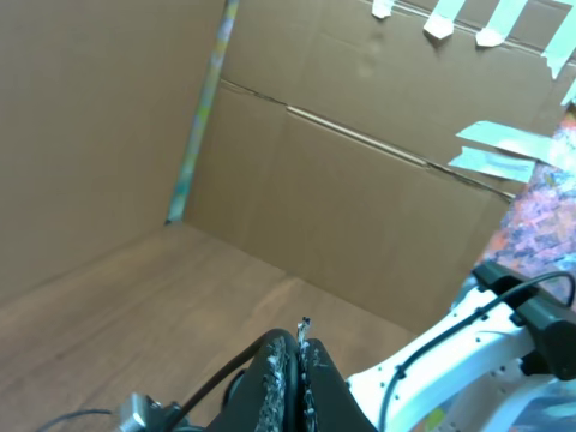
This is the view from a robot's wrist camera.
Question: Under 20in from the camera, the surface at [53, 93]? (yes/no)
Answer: No

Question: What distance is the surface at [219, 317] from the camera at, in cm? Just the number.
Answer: 86.6

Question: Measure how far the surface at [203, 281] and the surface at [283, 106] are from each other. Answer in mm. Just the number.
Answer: 492

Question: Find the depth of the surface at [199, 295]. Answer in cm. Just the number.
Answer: 91.4

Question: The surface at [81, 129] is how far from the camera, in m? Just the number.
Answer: 0.719

